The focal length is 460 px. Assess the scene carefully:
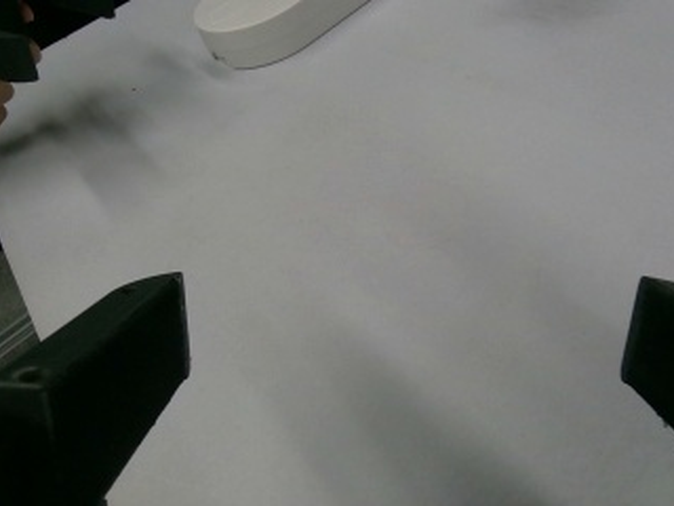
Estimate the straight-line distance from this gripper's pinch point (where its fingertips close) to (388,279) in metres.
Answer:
0.08

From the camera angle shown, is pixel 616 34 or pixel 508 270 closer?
pixel 508 270

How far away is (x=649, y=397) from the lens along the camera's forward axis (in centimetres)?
8.7

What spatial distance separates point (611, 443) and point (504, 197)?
10.7 centimetres

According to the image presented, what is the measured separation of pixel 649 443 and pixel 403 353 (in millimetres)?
82

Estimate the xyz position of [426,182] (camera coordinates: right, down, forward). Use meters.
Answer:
(0.043, -0.034, 0.220)

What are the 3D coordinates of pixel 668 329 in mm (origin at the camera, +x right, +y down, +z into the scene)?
(61, 14, 81)

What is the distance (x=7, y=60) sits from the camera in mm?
234

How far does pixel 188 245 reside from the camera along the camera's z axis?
244mm

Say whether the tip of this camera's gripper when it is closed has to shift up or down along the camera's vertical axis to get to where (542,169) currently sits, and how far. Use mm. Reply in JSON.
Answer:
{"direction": "up", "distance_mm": 44}

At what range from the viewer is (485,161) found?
0.22m

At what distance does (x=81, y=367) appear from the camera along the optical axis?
0.207ft

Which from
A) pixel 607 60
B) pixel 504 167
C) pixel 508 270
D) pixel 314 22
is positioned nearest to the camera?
pixel 508 270

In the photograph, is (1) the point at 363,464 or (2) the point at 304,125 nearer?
(1) the point at 363,464

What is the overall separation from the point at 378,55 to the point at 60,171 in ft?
0.77

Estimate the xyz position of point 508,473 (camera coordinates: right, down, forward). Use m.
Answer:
(0.053, 0.068, 0.139)

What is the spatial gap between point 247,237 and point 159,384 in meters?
0.16

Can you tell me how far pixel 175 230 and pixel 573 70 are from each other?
230 mm

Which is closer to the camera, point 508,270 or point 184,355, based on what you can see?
point 184,355

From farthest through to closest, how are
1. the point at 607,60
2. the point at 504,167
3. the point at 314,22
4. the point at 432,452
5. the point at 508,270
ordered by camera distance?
the point at 314,22, the point at 607,60, the point at 504,167, the point at 508,270, the point at 432,452

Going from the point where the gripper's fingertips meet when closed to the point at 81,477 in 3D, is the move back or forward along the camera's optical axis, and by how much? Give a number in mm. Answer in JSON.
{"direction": "back", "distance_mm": 49}

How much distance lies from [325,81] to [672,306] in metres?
0.26

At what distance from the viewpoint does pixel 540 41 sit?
258mm

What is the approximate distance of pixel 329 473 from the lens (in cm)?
15.5

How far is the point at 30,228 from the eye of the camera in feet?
0.97

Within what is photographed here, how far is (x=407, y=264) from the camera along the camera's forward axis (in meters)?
0.20

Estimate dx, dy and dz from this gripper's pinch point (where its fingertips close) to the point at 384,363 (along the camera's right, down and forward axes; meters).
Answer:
(0.004, 0.035, 0.061)
